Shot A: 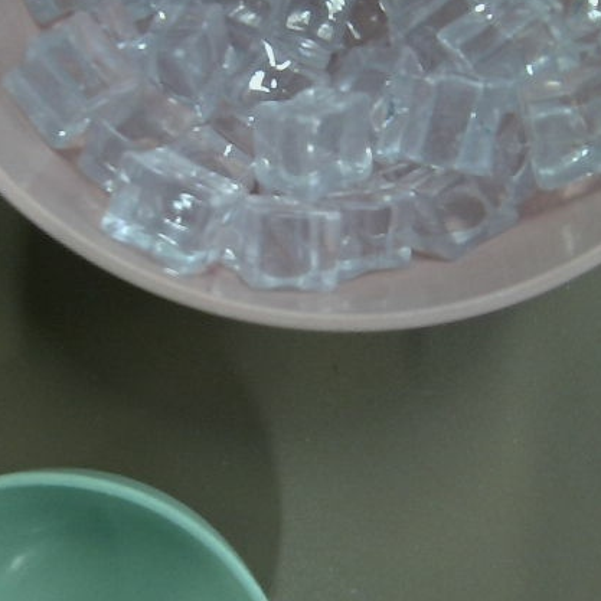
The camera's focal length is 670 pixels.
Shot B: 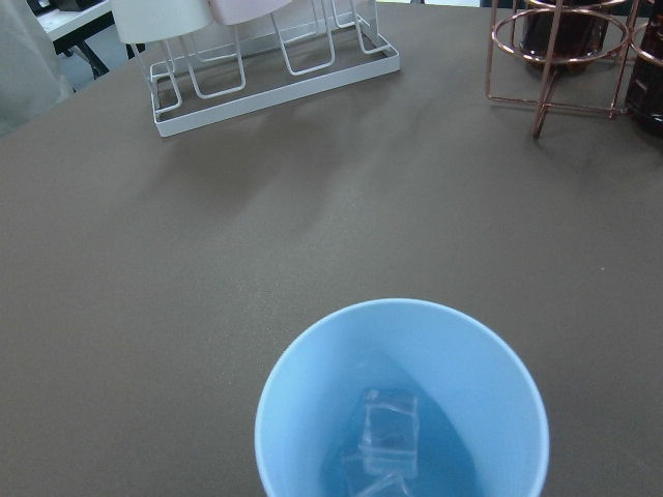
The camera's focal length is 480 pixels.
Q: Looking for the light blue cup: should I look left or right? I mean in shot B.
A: Right.
